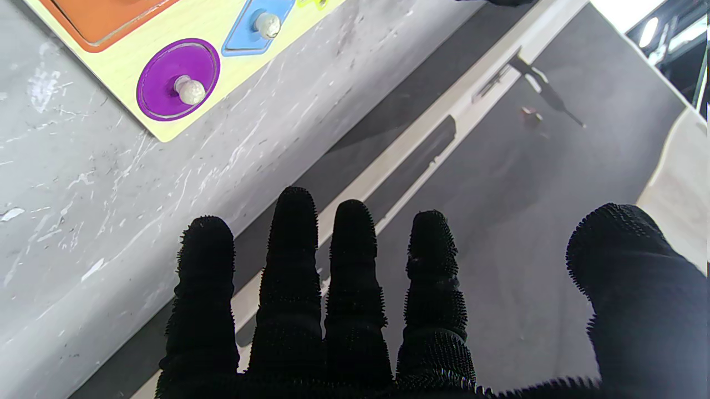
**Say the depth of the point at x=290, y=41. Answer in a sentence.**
I'd estimate 213mm.

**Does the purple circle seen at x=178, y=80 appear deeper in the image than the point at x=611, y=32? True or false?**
false

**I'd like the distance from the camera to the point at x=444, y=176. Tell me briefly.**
610mm or so.

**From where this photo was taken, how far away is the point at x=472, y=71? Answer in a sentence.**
It's about 688mm away.

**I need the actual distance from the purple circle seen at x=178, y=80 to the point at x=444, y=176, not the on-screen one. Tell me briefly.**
Best guess: 533mm.

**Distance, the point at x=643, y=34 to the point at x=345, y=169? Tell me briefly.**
Around 4491mm.

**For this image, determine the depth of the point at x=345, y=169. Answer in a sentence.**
I'd estimate 558mm.

